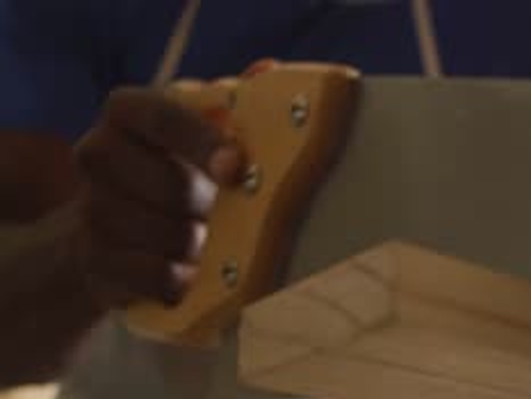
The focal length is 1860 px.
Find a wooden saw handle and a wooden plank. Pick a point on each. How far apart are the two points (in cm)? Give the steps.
Wooden saw handle: at (265, 197), depth ~ 75.7 cm
Wooden plank: at (527, 375), depth ~ 68.5 cm
Gap in the image plane ~ 12.5 cm
Depth gap = 75.7 - 68.5 = 7.2 cm
Straight-line distance = sqrt(gap in the image plane**2 + depth gap**2) = sqrt(12.5**2 + 7.2**2) = 14.4 cm
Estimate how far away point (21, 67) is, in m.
1.06
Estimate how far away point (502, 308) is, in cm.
65.1
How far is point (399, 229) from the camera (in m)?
0.74
